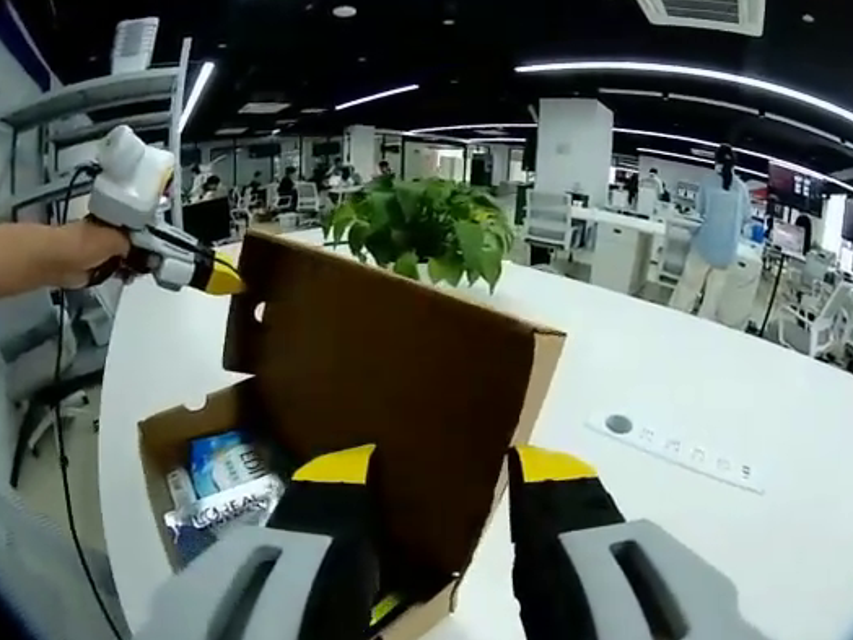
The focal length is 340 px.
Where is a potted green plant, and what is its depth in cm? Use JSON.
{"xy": [438, 230], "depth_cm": 59.5}
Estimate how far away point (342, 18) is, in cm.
251.3
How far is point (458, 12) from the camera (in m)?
2.47
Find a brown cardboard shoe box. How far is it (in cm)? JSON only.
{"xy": [360, 354], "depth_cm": 21.0}
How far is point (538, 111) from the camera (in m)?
5.13
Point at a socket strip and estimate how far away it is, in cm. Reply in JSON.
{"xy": [692, 455], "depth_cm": 32.5}
